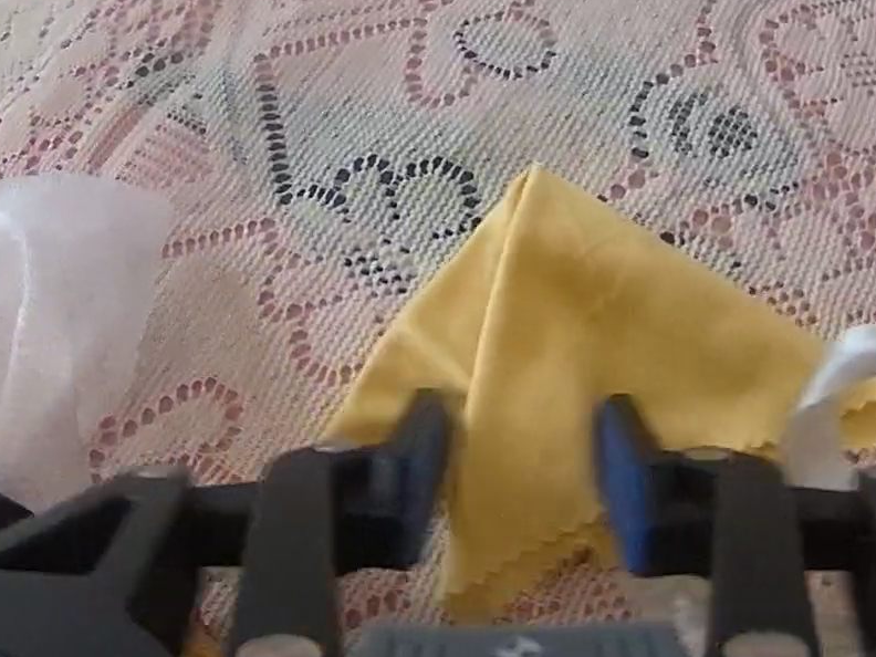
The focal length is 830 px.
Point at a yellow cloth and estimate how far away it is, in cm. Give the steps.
Pixel: (560, 305)
Edge pixels: (450, 535), (690, 259)
Size in pixels = sqrt((690 - 450)^2 + (535 - 259)^2) = 366 px
Actual size: about 6.5 cm
Distance from the camera = focal length * actual size / size in pixels = 830 * 6.5 / 366 = 14.7 cm
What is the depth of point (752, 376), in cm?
13.8
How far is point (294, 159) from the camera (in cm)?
19.4
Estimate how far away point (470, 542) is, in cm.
14.0
